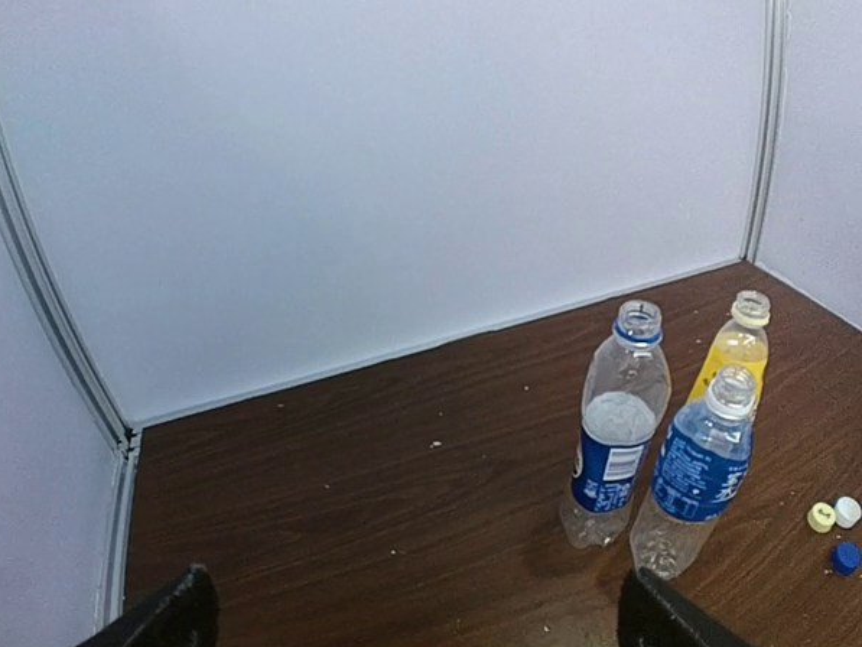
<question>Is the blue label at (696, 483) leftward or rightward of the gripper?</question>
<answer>Right.</answer>
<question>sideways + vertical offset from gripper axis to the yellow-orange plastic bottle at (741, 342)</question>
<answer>Right by 245 mm / down by 36 mm.</answer>
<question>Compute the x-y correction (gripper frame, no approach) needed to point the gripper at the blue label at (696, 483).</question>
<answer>Right by 182 mm / down by 104 mm.</answer>
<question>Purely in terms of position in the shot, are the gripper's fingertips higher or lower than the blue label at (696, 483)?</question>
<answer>Lower.</answer>
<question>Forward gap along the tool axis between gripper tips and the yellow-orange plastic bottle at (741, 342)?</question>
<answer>225 mm.</answer>
